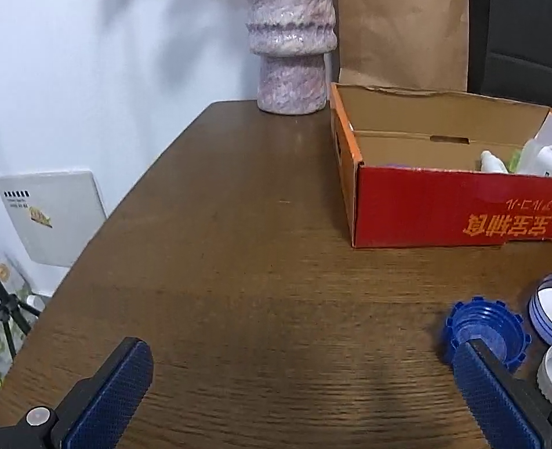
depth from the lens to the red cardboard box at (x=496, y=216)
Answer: roughly 23.4 cm
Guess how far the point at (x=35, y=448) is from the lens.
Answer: roughly 5.2 cm
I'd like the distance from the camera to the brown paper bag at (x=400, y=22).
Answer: roughly 44.4 cm
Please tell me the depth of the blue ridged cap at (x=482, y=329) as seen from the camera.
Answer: roughly 18.3 cm
